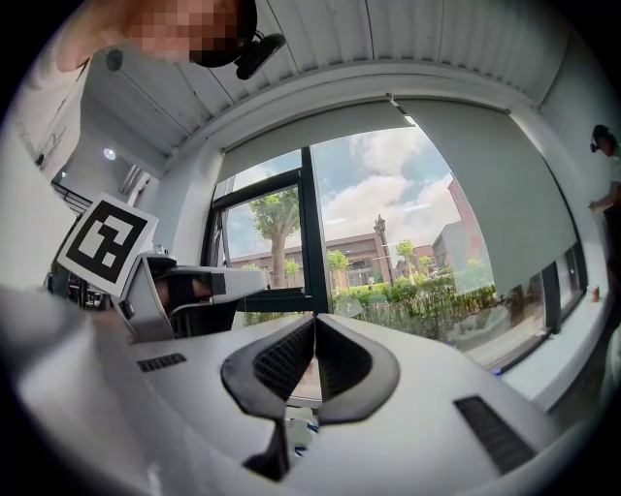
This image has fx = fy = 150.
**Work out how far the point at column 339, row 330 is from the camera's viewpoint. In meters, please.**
About 0.079 m

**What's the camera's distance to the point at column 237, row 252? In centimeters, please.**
About 102.9 cm

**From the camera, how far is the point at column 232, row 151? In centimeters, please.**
About 123.8 cm

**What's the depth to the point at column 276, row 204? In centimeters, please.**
About 101.2 cm

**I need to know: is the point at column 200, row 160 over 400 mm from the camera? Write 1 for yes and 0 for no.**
1

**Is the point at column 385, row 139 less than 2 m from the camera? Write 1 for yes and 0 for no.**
1

